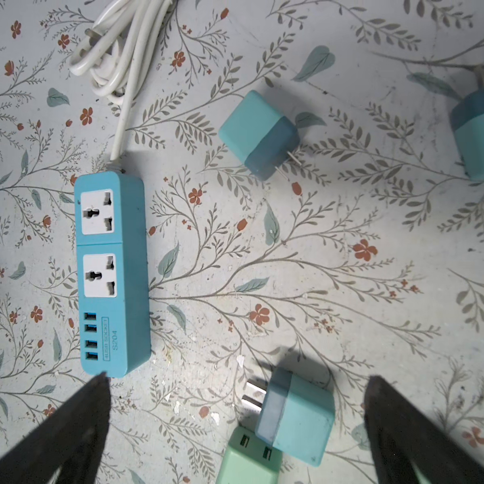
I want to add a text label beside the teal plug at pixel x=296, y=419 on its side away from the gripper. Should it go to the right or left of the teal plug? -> right
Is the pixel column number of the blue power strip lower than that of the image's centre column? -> yes
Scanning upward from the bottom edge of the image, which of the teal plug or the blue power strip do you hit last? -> the blue power strip
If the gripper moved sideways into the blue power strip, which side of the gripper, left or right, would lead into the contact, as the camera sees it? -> left
